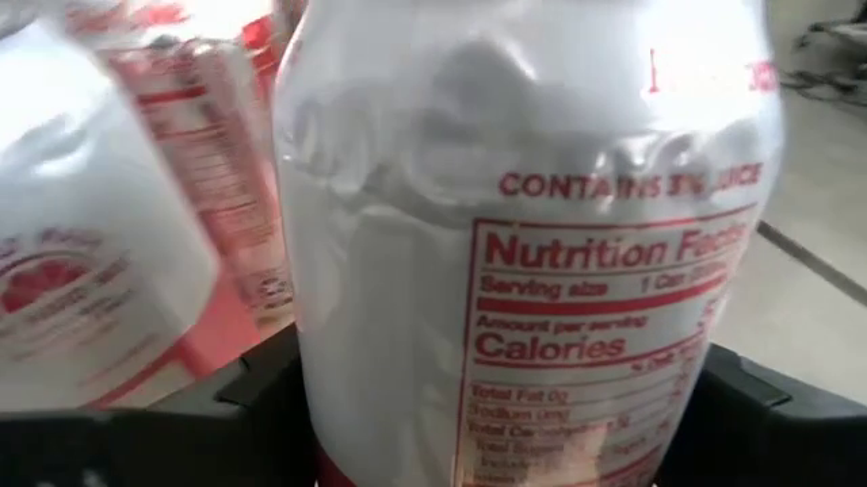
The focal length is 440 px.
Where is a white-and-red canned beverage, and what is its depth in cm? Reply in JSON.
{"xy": [531, 142], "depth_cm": 4.6}
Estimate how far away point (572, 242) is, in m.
0.05
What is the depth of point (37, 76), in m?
0.07
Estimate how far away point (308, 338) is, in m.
0.07
